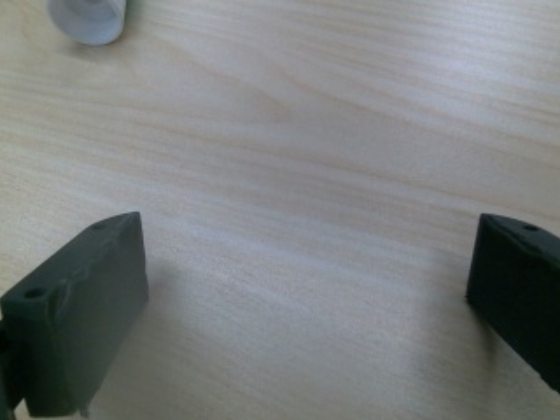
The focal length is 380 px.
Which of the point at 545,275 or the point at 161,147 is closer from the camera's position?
the point at 545,275

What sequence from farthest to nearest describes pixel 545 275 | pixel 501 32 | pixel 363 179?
pixel 501 32 → pixel 363 179 → pixel 545 275

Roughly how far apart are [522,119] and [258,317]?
116 millimetres

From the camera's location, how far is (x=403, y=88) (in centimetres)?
14.2

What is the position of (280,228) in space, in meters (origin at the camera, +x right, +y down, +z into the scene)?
(0.000, 0.006, 0.115)

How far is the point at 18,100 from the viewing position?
13.5 centimetres

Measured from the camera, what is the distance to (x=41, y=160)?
4.87 inches

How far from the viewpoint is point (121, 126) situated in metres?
0.13

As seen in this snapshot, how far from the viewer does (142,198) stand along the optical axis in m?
0.12

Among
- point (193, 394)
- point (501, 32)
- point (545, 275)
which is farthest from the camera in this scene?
point (501, 32)

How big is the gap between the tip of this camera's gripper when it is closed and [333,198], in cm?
1.6

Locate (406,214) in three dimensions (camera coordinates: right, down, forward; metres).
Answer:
(0.039, 0.001, 0.118)

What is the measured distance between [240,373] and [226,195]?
0.171 feet

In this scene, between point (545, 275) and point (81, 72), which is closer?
point (545, 275)

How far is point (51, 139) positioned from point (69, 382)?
0.10 m

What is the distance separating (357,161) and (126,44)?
0.10 meters

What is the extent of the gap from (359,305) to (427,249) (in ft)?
0.09

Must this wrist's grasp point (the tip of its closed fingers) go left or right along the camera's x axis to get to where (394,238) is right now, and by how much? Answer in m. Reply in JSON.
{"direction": "right", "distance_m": 0.027}

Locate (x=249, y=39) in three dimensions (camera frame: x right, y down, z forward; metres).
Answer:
(-0.012, -0.069, 0.152)

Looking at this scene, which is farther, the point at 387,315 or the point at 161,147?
the point at 161,147

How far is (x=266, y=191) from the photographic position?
120 millimetres

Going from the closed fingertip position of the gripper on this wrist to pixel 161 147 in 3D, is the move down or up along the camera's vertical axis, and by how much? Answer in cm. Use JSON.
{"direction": "up", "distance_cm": 2.7}

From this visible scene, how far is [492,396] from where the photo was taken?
3.74 inches

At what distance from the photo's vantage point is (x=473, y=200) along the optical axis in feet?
0.40

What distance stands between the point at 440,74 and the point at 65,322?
0.15 meters

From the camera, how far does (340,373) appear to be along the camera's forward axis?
0.316 ft

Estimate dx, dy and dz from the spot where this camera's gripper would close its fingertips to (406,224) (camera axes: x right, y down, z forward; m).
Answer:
(0.032, -0.002, 0.004)
